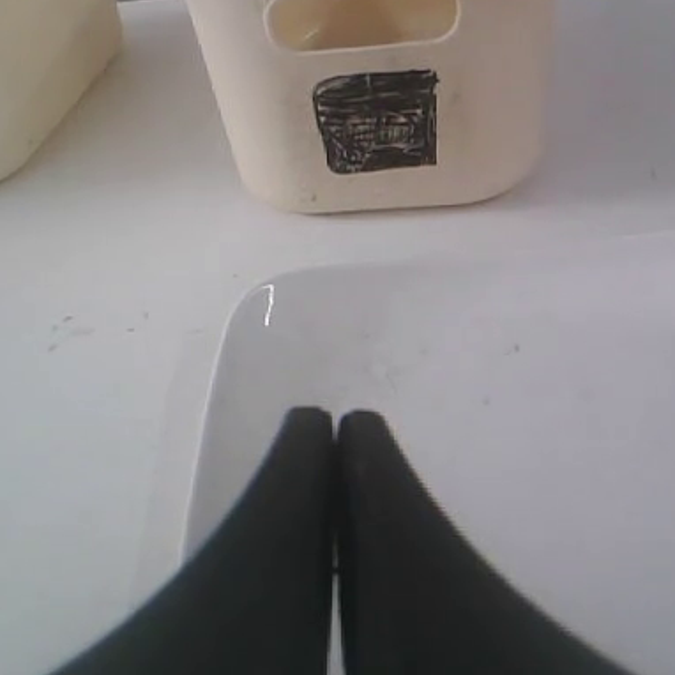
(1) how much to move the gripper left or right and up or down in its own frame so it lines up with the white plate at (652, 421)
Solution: right by 12.1 centimeters; down by 10.5 centimeters
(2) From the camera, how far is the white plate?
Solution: around 32.1 centimeters
